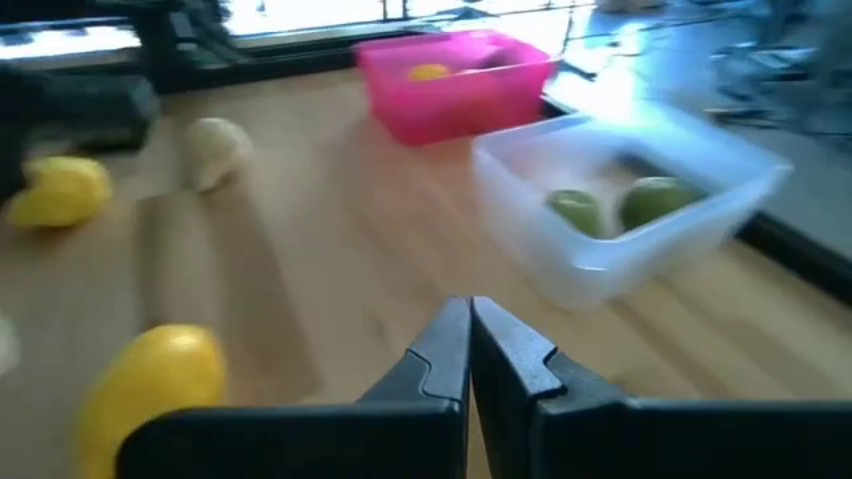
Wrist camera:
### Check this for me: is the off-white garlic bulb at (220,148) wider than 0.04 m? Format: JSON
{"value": true}

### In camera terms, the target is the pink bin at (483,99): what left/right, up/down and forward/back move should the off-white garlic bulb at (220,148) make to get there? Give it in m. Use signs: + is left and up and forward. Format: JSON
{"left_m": -0.225, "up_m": 0.061, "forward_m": 0.064}

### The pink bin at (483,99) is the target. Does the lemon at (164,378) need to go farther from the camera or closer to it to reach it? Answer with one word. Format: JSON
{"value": "farther"}

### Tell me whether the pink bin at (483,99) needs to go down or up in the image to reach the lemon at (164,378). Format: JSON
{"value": "down"}

